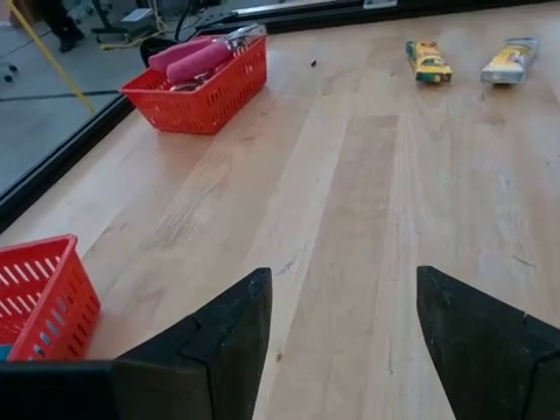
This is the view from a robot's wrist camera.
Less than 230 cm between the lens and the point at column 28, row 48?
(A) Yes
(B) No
B
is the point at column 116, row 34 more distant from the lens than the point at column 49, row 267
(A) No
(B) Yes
B
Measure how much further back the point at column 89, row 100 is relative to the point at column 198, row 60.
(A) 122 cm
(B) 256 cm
B
